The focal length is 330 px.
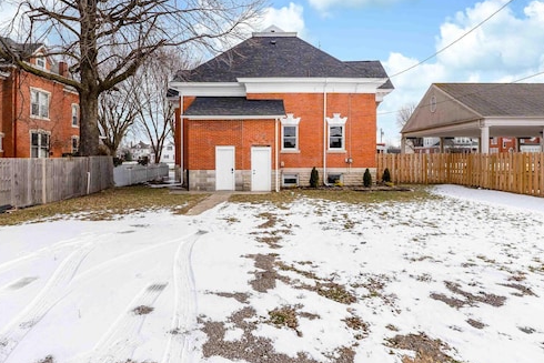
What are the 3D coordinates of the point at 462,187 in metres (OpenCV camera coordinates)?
(10.71, 0.30, 18.33)

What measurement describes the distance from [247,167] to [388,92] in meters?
9.82

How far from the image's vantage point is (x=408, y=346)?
3019mm

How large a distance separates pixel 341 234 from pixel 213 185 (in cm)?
1032

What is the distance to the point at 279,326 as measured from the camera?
3.35m

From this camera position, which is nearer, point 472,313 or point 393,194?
point 472,313

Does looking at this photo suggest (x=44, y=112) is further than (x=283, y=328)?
Yes

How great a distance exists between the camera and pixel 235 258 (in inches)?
219

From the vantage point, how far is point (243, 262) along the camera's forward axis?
5322mm

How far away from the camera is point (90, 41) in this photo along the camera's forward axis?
13.1 metres

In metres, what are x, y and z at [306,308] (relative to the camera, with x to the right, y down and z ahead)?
(0.40, 1.43, 3.78)

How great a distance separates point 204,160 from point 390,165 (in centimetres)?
1220

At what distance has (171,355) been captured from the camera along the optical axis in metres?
2.84

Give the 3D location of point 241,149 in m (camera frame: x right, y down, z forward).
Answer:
(-1.51, -1.62, 16.29)

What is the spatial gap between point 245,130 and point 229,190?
3100 mm

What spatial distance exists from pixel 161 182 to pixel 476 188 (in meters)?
20.2

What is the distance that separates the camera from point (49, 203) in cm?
1242

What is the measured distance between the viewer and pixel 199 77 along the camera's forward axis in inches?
725

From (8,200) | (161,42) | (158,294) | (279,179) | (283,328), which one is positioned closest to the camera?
(283,328)

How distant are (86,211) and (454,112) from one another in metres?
21.1

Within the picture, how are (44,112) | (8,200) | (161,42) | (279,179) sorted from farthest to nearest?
(44,112) > (279,179) > (161,42) > (8,200)

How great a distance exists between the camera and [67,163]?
547 inches

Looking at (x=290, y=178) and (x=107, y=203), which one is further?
(x=290, y=178)
